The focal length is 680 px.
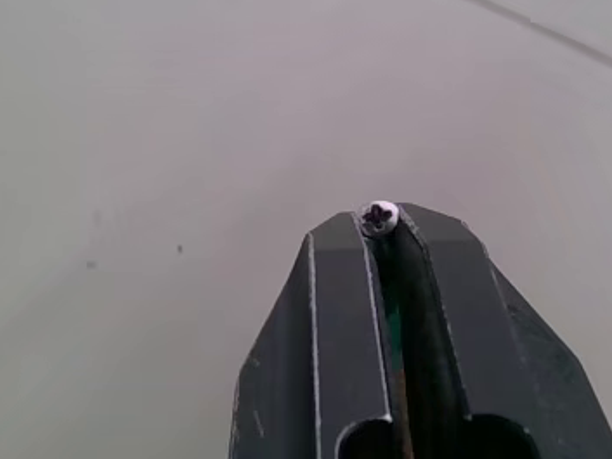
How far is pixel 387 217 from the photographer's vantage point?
89 mm

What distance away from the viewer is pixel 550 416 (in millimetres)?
61

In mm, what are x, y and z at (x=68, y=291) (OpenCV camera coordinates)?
(-47, 12, 134)

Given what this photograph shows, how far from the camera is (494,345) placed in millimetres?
65

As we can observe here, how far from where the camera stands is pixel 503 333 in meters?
0.066

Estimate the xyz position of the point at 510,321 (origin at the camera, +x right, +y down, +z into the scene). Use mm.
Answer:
(21, 9, 68)

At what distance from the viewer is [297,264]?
3.13 inches

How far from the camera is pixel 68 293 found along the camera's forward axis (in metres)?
0.133

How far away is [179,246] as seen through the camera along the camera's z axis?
0.448 ft

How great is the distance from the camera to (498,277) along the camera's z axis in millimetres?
75

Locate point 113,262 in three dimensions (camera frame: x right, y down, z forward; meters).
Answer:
(-0.039, 0.007, 0.137)

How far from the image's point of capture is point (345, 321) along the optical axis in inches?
2.70
